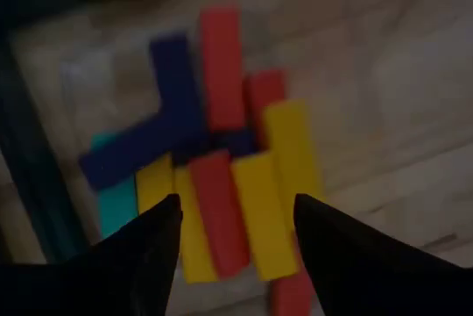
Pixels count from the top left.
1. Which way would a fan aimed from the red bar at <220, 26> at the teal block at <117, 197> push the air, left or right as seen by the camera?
left
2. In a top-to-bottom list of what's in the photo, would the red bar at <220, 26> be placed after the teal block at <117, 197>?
no
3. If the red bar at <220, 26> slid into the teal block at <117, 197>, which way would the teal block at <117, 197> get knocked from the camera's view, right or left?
left
